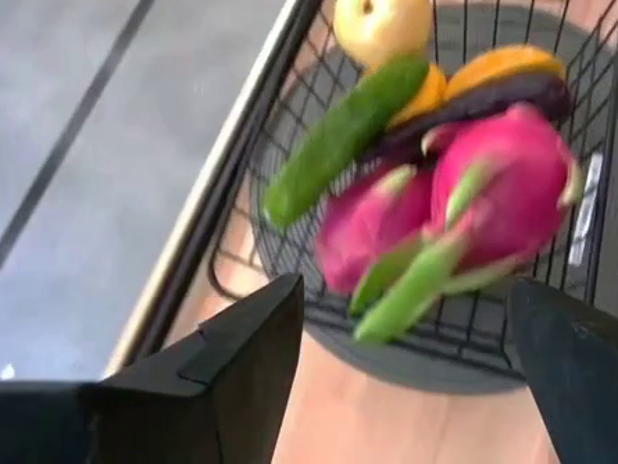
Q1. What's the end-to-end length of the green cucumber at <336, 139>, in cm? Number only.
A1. 15.5

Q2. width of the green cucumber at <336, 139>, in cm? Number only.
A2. 3.4

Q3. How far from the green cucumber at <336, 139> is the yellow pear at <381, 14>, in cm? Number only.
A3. 9.9

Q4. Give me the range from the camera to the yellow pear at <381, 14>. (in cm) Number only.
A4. 32.2

